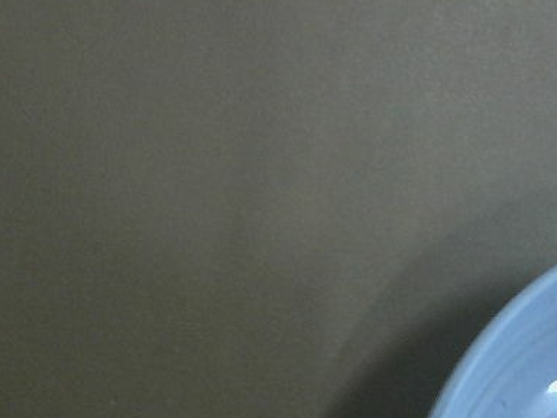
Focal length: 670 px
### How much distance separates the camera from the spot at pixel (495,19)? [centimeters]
19.5 centimeters from the camera.

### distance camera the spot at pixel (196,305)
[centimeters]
Around 16.3 centimeters.

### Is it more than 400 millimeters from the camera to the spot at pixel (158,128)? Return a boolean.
False

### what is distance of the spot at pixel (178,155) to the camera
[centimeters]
16.5 centimeters or so.

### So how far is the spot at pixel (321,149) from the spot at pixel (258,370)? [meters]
I'd say 0.059 meters.

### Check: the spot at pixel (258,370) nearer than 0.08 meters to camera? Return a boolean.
False

